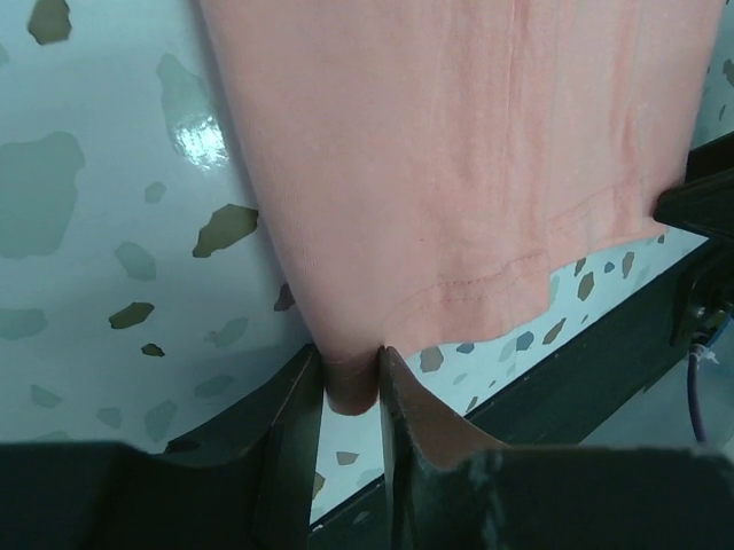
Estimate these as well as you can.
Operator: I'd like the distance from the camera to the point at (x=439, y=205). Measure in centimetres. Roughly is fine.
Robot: Approximately 14 cm.
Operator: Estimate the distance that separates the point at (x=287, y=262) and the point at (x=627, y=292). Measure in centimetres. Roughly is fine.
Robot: Approximately 24 cm.
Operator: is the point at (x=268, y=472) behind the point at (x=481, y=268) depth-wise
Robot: No.
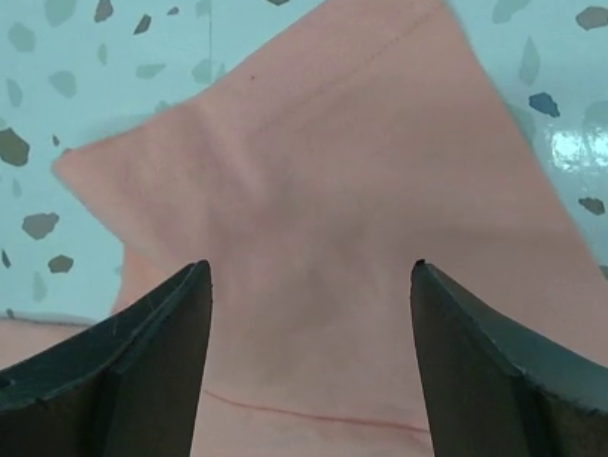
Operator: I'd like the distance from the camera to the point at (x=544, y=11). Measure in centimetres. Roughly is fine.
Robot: Approximately 19 cm.
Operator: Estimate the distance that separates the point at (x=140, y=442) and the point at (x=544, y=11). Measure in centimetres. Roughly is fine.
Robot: Approximately 18 cm.
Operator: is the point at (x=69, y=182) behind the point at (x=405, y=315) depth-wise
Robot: Yes.
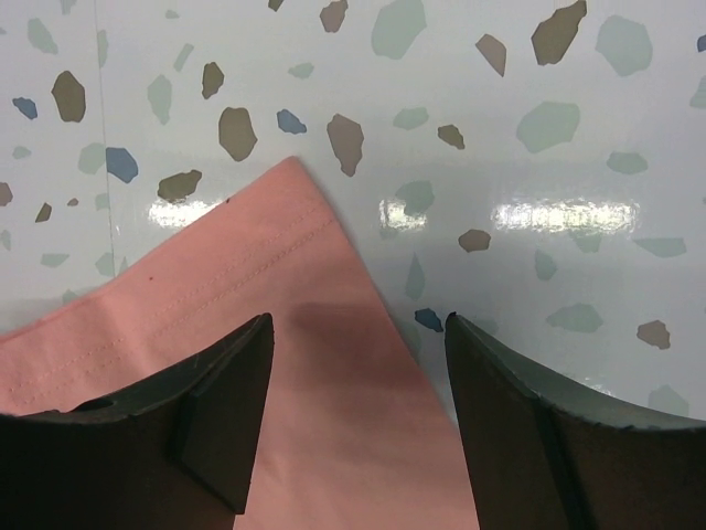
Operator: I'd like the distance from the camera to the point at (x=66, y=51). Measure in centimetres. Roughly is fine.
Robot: Approximately 16 cm.
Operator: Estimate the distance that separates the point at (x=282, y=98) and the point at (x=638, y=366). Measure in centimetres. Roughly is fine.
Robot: Approximately 15 cm.
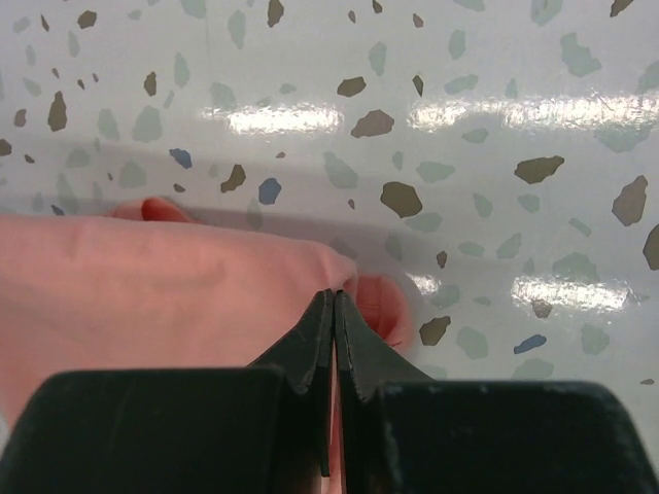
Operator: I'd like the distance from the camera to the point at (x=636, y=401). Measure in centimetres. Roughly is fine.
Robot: Approximately 19 cm.
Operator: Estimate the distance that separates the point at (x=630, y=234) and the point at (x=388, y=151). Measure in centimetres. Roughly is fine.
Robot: Approximately 11 cm.
